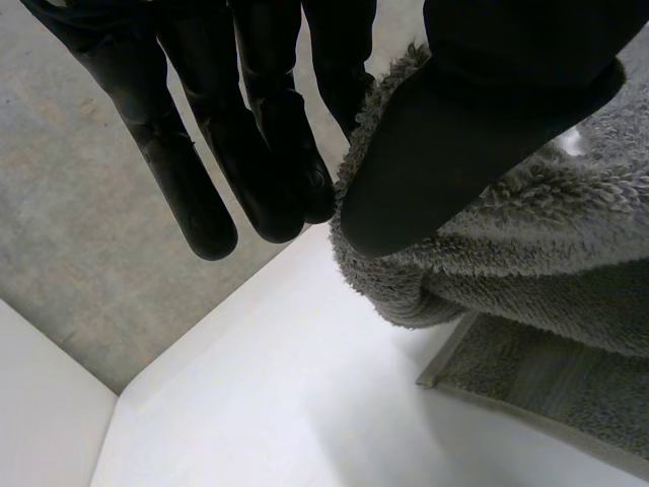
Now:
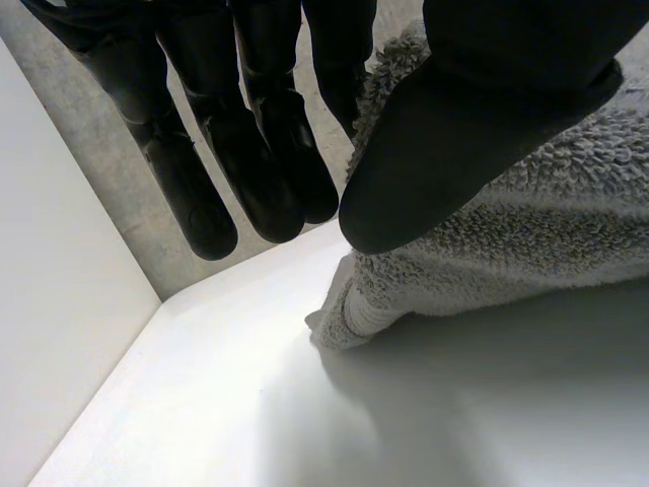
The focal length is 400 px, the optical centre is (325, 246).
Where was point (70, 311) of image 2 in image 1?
[34, 442]
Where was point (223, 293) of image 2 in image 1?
[175, 372]
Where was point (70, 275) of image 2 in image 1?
[23, 407]
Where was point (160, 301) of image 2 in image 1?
[116, 396]
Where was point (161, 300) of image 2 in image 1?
[117, 394]
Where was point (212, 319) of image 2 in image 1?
[172, 401]
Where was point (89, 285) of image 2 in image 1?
[44, 409]
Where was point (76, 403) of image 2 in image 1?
out of view
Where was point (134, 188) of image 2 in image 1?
[60, 299]
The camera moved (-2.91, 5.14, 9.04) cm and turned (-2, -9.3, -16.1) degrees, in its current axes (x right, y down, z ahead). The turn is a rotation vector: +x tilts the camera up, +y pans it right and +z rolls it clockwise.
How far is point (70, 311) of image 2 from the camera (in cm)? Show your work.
Same point in image 1: (34, 442)
Lens distortion: small
With the camera's turn undone = (34, 442) rotated by (2, 9.3, 16.1) degrees = (91, 337)
Parallax in y = 337 − 311 = 26 px
Pixels from centre = 337 − 246 = 91 px
Depth = (focal length × move down − pixels from centre × move ahead) ÷ parallax = (400 × 5.14 − 91 × 9.04) ÷ 26 = (2056 − 822.64) ÷ 26 = 1233.36 ÷ 26 = 47.4 cm
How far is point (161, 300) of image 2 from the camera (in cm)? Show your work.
Same point in image 1: (117, 394)
Lens distortion: small
With the camera's turn undone = (117, 394) rotated by (2, 9.3, 16.1) degrees = (167, 319)
Parallax in y = 319 − 300 = 19 px
Pixels from centre = 319 − 246 = 73 px
Depth = (focal length × move down − pixels from centre × move ahead) ÷ parallax = (400 × 5.14 − 73 × 9.04) ÷ 19 = (2056 − 659.92) ÷ 19 = 1396.08 ÷ 19 = 73.5 cm
